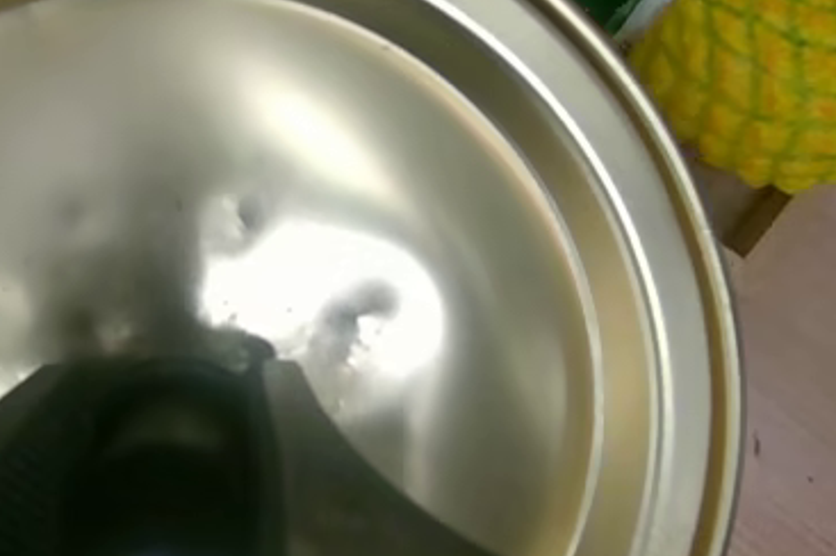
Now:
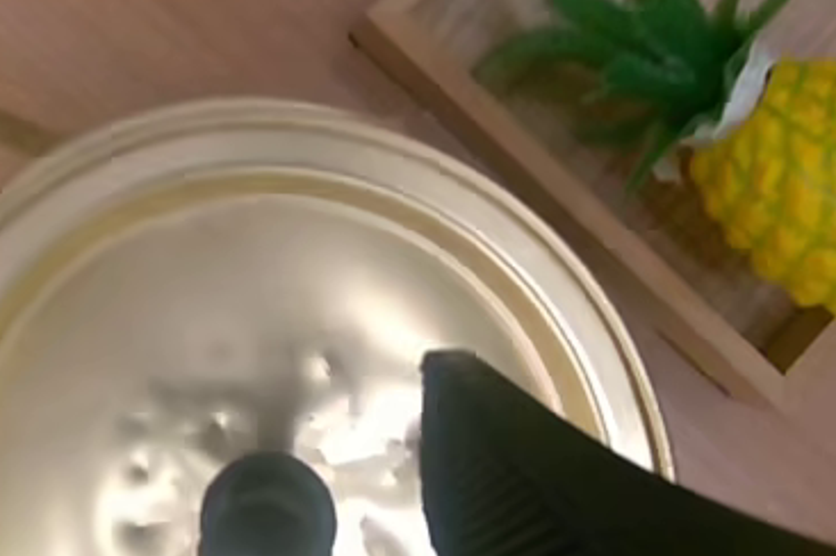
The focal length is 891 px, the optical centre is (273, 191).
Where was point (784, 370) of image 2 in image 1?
[744, 254]
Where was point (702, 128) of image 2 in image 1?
[631, 19]
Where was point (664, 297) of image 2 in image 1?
hidden
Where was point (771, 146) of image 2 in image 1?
[695, 26]
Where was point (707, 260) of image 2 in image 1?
hidden
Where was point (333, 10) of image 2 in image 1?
out of view
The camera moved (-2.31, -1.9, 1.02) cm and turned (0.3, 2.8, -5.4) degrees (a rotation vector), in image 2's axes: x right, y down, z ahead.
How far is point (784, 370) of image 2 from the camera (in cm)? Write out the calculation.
Match in image 1: (744, 254)
Lens distortion: small
With the camera's turn undone = (744, 254) rotated by (-0.3, -2.8, 5.4) degrees = (682, 298)
Disparity in x = 682 - 784 = -102 px
Pixels from centre = 682 - 273 = 409 px
Depth = (focal length * move right - pixels from centre * move ahead) / disparity = (891 * (-2.31) - 409 * 1.02) / (-102) = (-2058.21 - 417.18) / (-102) = -2475.39 / (-102) = 24.3 cm
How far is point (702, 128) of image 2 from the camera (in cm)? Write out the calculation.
Match in image 1: (631, 19)
Lens distortion: small
With the camera's turn undone = (631, 19) rotated by (-0.3, -2.8, 5.4) degrees = (595, 59)
Disparity in x = 595 - 702 = -107 px
Pixels from centre = 595 - 273 = 322 px
Depth = (focal length * move right - pixels from centre * move ahead) / disparity = (891 * (-2.31) - 322 * 1.02) / (-107) = (-2058.21 - 328.44) / (-107) = -2386.65 / (-107) = 22.3 cm
